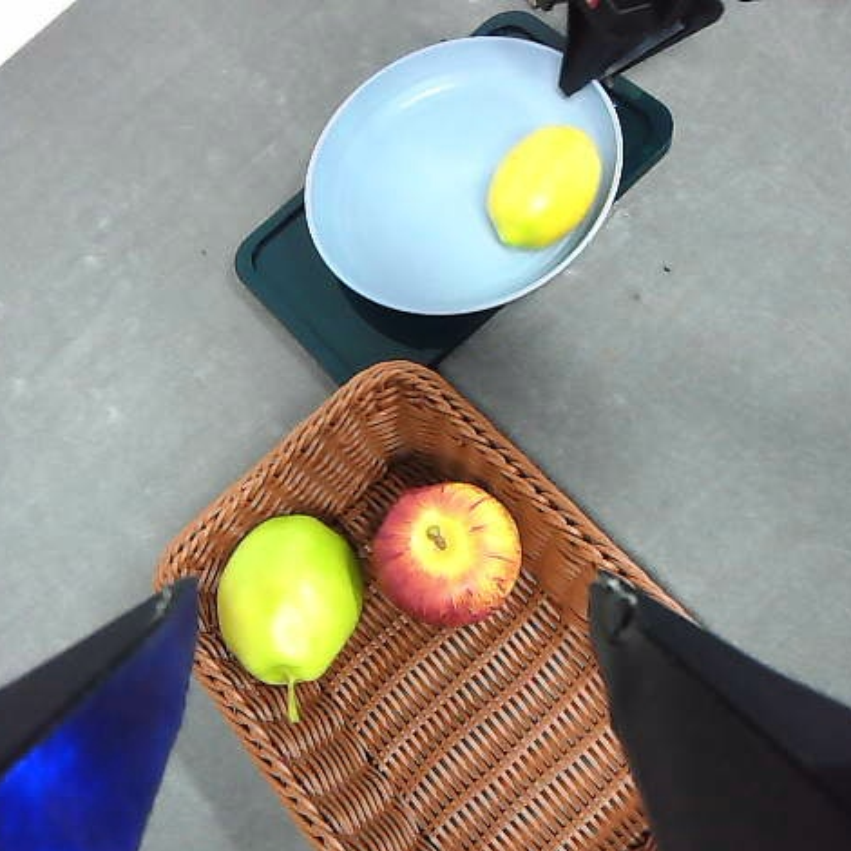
- Give the pixel coordinates of the wicker basket.
- column 527, row 761
- Locate a lemon and estimate the distance from the camera (mm).
- column 545, row 185, 486 mm
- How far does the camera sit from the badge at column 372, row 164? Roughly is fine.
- no badge visible
